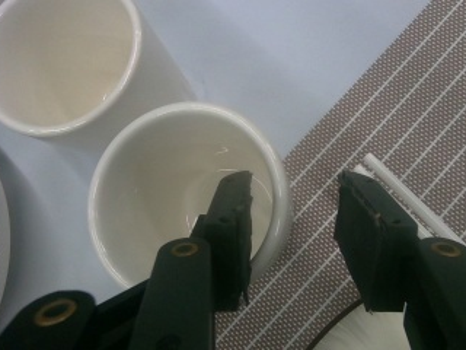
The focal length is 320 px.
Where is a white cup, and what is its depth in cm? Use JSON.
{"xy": [190, 142], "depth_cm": 11.6}
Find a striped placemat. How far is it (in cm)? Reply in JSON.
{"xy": [457, 107], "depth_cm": 16.0}
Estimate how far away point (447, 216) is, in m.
0.152
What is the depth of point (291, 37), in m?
0.176
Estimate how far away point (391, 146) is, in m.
0.161
